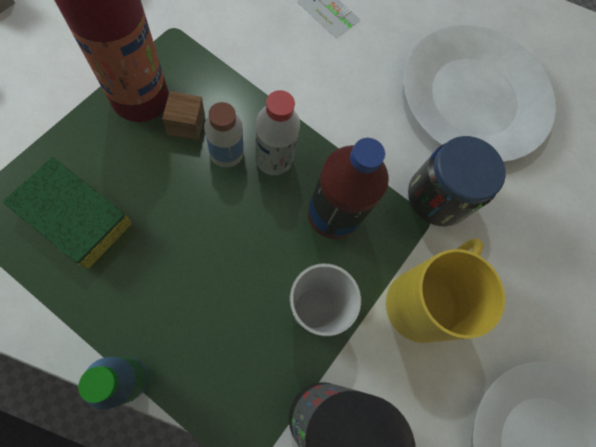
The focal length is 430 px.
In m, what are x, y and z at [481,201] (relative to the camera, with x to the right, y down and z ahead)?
(0.207, -0.025, 0.487)

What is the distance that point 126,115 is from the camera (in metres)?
0.554

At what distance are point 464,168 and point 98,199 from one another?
0.418m

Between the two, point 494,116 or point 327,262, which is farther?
point 494,116

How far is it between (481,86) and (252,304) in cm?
46.1

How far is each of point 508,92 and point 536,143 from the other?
9.5cm

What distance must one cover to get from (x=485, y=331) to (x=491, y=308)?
0.120 ft

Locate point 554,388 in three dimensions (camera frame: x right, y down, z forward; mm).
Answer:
(303, 195, 510)

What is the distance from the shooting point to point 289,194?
559 mm

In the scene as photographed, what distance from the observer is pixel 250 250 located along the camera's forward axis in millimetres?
532

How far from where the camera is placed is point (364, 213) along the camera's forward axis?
0.462 m

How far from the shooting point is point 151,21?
617 millimetres

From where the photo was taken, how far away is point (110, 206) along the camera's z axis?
49.3 centimetres

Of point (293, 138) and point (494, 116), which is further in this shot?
point (494, 116)

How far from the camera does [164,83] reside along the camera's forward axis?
551 mm

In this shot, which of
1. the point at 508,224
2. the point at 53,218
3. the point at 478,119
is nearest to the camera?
the point at 53,218

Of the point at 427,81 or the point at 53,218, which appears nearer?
the point at 53,218

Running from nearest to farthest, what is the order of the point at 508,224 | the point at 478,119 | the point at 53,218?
the point at 53,218
the point at 508,224
the point at 478,119

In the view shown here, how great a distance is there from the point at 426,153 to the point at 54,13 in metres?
0.554

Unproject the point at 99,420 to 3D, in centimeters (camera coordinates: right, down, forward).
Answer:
(-53.2, 52.7, 115.6)

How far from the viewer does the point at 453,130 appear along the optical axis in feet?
1.991

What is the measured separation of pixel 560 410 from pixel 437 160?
328 millimetres

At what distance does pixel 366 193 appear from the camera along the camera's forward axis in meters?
0.423
